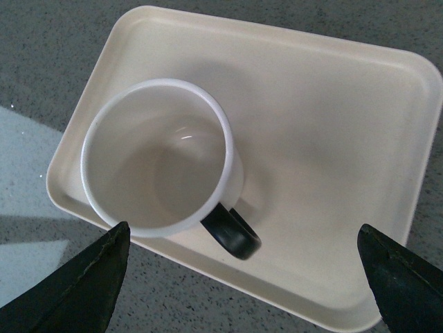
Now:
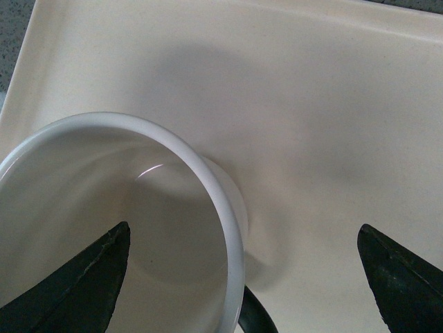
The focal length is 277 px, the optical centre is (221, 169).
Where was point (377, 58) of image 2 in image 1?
[335, 71]
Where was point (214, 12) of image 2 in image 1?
[226, 42]
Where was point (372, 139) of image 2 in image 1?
[331, 123]
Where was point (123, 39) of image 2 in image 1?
[164, 59]
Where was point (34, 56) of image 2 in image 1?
[103, 68]
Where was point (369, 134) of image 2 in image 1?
[330, 120]
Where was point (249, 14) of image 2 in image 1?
[250, 44]
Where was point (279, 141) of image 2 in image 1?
[267, 124]
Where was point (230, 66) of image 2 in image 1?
[236, 76]
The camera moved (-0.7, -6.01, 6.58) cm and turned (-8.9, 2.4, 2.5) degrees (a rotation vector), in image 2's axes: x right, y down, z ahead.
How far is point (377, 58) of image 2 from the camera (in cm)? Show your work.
Match in image 1: (335, 71)
Lens distortion: small
With the camera's turn undone = (335, 71) rotated by (8.9, -2.4, -2.5) degrees = (324, 16)
Disparity in x = 324 - 377 = -53 px
Pixels from centre = 324 - 221 = 103 px
Depth = (focal length * move right - pixels from centre * move ahead) / disparity = (277 * (-0.7) - 103 * 6.58) / (-53) = (-193.9 - 677.74) / (-53) = -871.64 / (-53) = 16.4 cm
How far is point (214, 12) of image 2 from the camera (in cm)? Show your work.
Match in image 1: (226, 42)
Lens distortion: small
With the camera's turn undone = (226, 42) rotated by (8.9, -2.4, -2.5) degrees = (207, -14)
Disparity in y = -14 - 12 = -26 px
Pixels from centre = -14 - 169 = -183 px
Depth = (focal length * move down - pixels from centre * move ahead) / disparity = (277 * (-6.01) - (-183) * 6.58) / (-26) = (-1664.77 - (-1204.14)) / (-26) = -460.63 / (-26) = 17.7 cm
